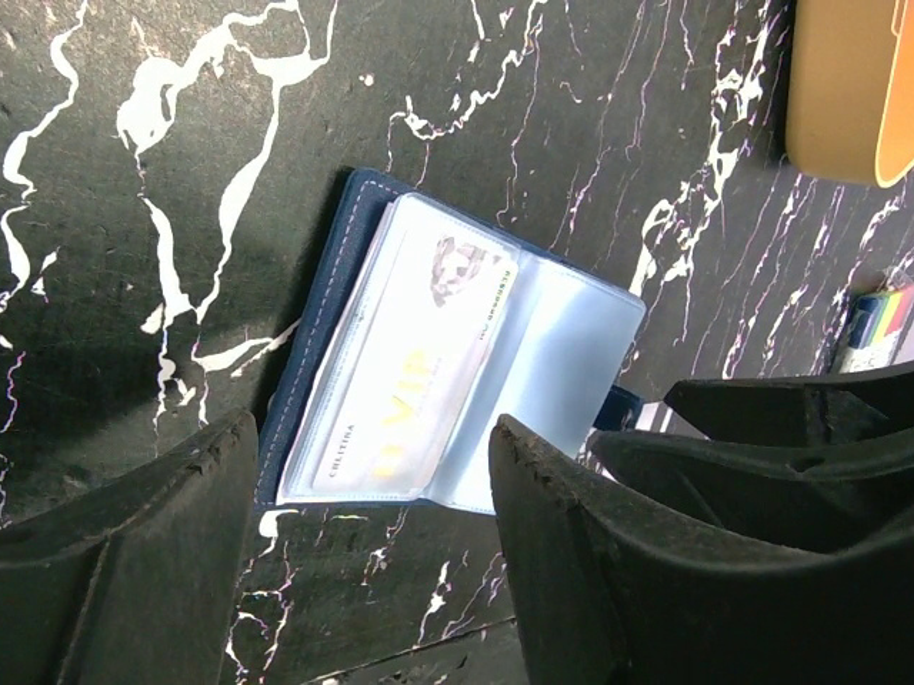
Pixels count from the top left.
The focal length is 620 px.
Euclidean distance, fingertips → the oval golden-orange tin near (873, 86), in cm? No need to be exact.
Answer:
27 cm
